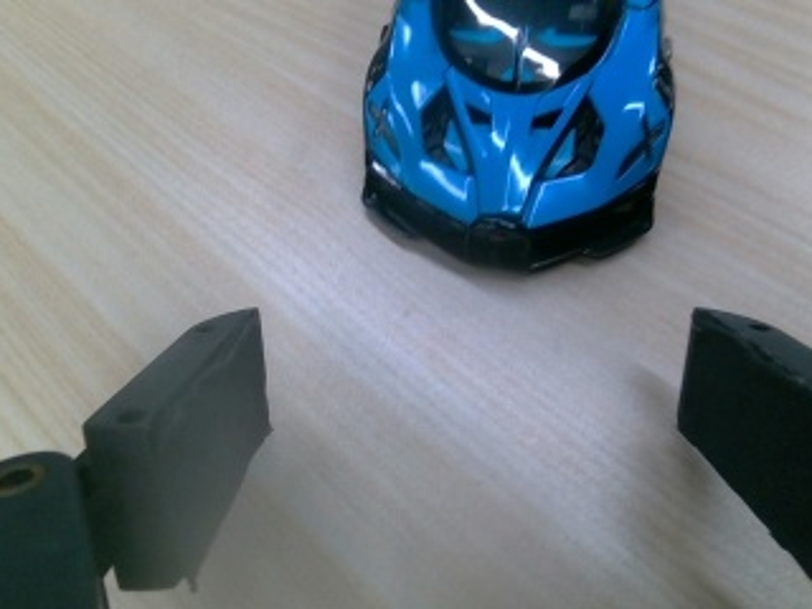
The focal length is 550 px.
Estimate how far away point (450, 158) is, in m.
0.121
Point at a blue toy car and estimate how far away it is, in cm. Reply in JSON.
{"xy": [518, 95], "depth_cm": 11.9}
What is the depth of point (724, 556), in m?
0.098
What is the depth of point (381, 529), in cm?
10.5
